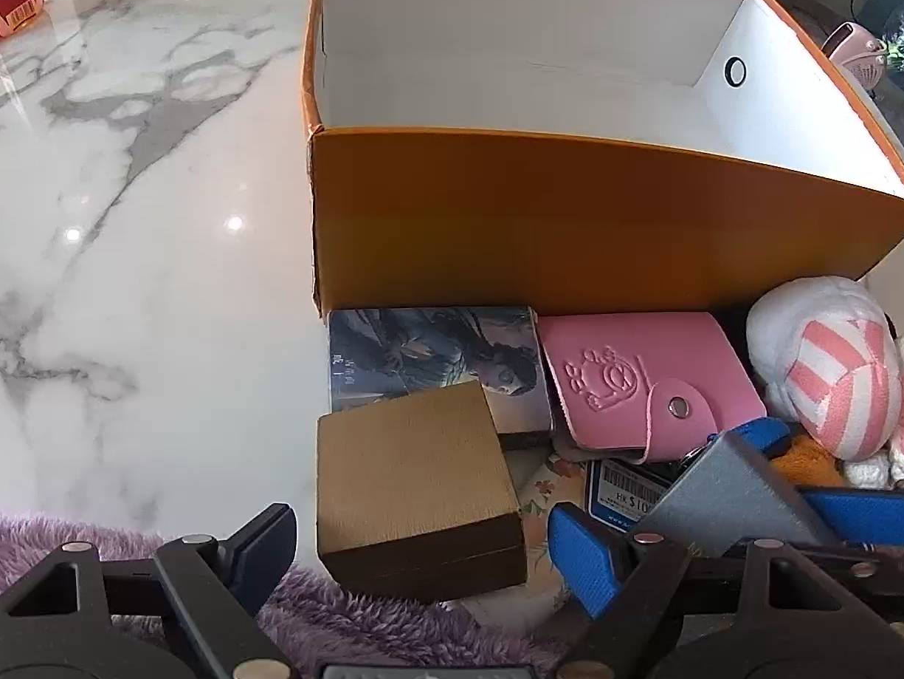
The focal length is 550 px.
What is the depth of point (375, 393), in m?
0.21
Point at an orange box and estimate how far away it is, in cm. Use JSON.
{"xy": [553, 117], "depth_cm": 31.2}
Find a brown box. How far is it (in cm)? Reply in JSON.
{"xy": [417, 503], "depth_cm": 15.3}
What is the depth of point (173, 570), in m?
0.08
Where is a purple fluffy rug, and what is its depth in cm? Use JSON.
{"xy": [319, 620], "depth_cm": 14.7}
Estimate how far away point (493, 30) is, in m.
0.31
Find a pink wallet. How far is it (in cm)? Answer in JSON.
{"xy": [651, 383], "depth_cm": 21.9}
